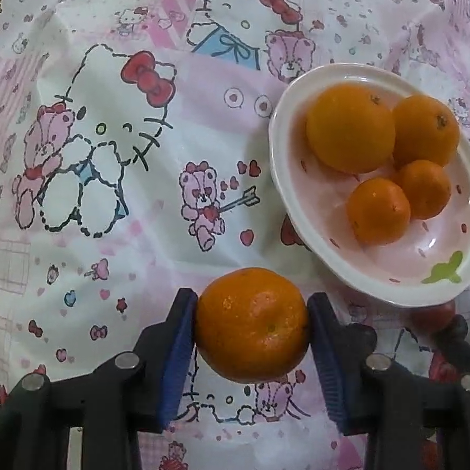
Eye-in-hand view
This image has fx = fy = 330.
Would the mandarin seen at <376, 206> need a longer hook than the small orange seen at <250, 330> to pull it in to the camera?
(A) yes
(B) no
A
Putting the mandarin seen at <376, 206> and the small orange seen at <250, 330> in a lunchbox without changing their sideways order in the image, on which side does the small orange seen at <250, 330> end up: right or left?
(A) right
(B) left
B
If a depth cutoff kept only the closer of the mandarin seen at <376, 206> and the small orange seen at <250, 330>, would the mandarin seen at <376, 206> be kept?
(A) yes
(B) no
B
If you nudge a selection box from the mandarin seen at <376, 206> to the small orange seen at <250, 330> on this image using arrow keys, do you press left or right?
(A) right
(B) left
B
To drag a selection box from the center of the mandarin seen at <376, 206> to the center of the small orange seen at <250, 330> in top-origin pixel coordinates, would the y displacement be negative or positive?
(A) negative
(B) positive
B
